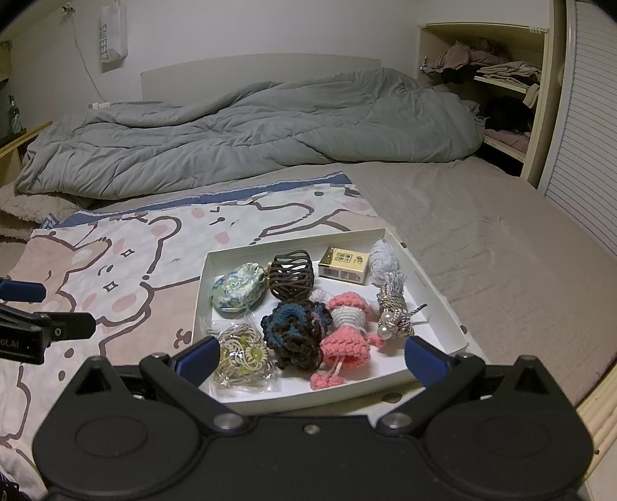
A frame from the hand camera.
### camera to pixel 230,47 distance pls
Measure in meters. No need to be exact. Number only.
0.98

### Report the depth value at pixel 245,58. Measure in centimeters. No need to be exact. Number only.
103

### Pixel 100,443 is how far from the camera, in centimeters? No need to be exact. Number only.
4

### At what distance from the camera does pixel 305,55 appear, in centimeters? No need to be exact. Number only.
108

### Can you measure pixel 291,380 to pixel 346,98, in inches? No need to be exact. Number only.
43

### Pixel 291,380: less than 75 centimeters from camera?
yes

